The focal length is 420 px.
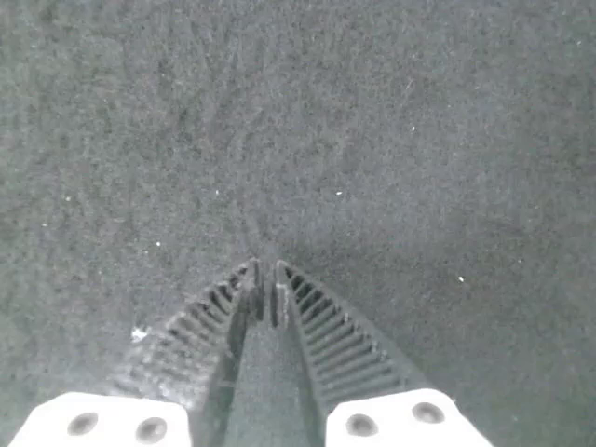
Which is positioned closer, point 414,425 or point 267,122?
point 414,425

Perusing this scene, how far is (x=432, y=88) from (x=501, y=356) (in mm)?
86

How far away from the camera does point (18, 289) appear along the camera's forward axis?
0.134m

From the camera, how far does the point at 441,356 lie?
129 mm

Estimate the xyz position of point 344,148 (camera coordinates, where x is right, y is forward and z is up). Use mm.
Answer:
(16, 136, 22)

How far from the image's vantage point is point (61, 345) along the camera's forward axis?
0.431 feet

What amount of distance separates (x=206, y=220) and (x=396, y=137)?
6.6 cm

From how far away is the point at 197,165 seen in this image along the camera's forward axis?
138 millimetres

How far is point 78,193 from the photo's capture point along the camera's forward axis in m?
0.135

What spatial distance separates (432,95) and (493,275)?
0.059 meters

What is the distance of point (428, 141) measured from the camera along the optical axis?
135mm

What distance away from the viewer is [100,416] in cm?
7.6

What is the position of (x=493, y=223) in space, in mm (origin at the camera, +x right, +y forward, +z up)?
(61, 130, -2)

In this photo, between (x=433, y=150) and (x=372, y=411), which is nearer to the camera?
(x=372, y=411)

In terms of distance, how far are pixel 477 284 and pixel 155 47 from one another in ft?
0.420

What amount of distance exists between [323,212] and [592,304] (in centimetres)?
8.6

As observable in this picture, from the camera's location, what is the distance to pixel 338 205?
5.19 inches

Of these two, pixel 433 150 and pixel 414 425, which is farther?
pixel 433 150

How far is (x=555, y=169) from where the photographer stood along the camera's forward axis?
13.0cm

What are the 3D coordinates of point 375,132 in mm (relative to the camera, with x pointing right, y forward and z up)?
(27, 136, 27)

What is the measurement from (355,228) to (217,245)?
0.142 ft
